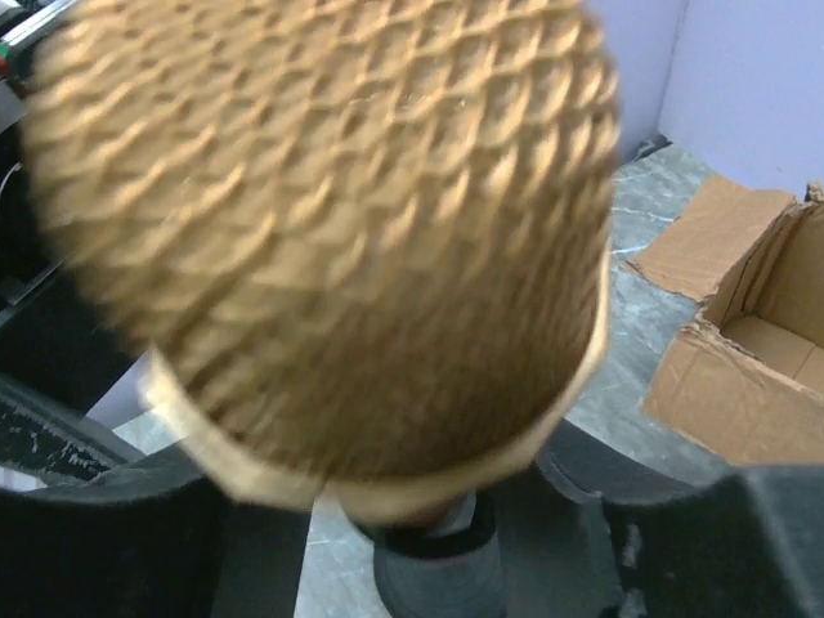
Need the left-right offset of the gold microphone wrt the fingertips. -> From here, 0.5 cm to the left.
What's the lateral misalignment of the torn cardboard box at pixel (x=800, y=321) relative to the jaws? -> Roughly 30.1 cm to the right.
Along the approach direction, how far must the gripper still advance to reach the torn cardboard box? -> The torn cardboard box: 19.3 cm.
